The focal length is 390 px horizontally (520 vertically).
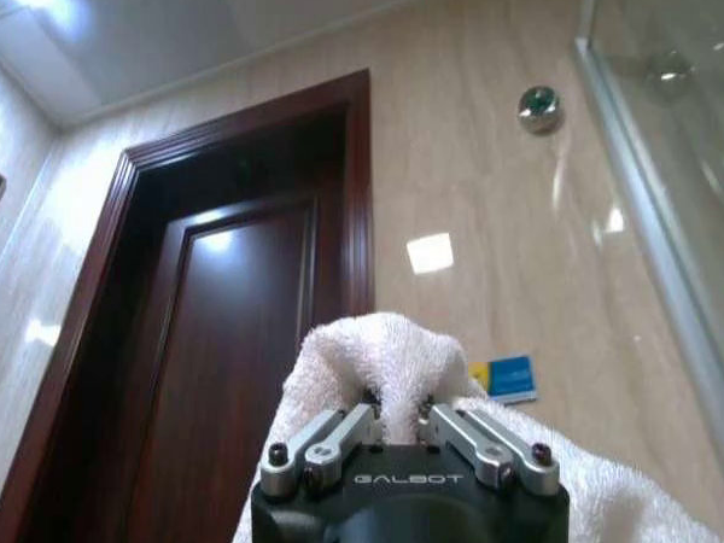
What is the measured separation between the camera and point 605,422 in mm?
594

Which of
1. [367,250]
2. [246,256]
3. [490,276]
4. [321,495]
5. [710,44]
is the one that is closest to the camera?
[321,495]

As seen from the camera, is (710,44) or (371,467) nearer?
(371,467)

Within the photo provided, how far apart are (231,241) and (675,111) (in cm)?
103.8

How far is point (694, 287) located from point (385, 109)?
71.7cm

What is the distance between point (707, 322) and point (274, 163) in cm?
101.8

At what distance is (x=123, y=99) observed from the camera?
139.3 centimetres

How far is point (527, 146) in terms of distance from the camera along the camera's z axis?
2.790 ft

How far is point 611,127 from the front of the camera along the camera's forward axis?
780 millimetres

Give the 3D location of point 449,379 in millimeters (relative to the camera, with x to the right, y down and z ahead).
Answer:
(46, 43, 206)

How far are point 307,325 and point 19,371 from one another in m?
0.740

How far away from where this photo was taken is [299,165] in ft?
3.784

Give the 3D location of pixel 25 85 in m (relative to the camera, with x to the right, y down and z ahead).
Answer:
(-1.136, -0.473, 1.364)

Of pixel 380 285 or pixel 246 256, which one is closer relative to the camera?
pixel 380 285

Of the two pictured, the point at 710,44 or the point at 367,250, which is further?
the point at 367,250

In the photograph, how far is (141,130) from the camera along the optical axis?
4.317ft

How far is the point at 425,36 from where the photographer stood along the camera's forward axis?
1.102 meters

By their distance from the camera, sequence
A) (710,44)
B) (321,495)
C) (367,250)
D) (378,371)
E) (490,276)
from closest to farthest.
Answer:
(321,495)
(378,371)
(710,44)
(490,276)
(367,250)

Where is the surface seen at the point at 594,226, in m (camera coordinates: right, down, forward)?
(0.442, -0.065, 0.731)

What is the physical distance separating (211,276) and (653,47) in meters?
1.065

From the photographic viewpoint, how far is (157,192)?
122.9 cm

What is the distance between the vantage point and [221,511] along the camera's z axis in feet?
2.690

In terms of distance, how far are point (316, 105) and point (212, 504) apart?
0.777m
